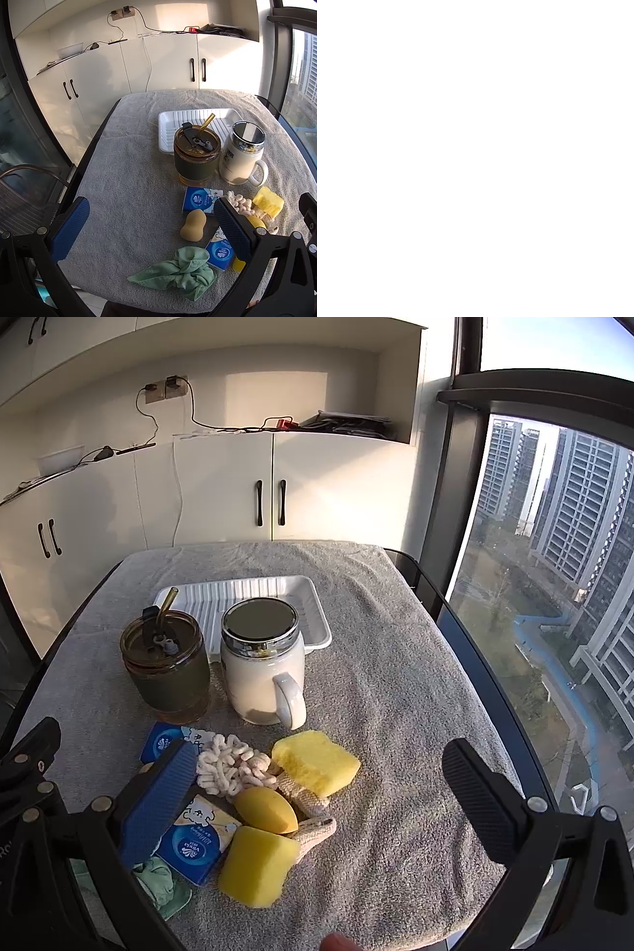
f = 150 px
1. which is nearer, the white ribbed plastic tray @ 169,122 or the grey towel-covered table @ 128,185
grey towel-covered table
2. How far does the white ribbed plastic tray @ 169,122 sit from the grey towel-covered table @ 128,185 in cm? Just the number.
26.0
3. How far does the spot at pixel 56,70 lie from the point of view of this shot in cm? Just the number.
64.9
